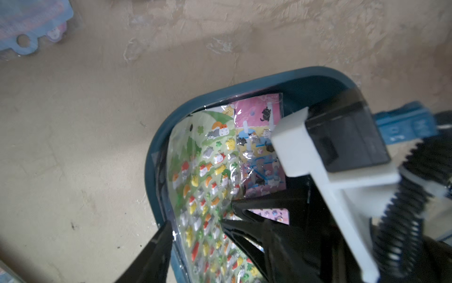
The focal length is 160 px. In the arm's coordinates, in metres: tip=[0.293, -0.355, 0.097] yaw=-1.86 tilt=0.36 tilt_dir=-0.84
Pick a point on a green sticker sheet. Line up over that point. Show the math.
Green sticker sheet: pixel (203, 160)
Where the gripper would land: (208, 190)
Offset right in the image ≈ -0.004 m
Offset up in the image ≈ 0.025 m
Image right, in the arm's axes = (cos(yaw), sin(yaw)) = (cos(-1.86), sin(-1.86)) = (-0.285, -0.958)
Image up, in the arm's axes = (-sin(yaw), cos(yaw)) = (0.958, -0.285)
Move = offset right · image right + offset up · image up = -0.004 · (-0.285, -0.958) + 0.025 · (0.958, -0.285) = (0.025, -0.003) m
Goal = tip + move = (0.293, -0.355) + (0.025, -0.003) = (0.318, -0.358) m
Distance to move = √(0.025² + (-0.003)²) = 0.025 m
Lined up already (within 0.02 m)? 0.025 ≥ 0.02, so no
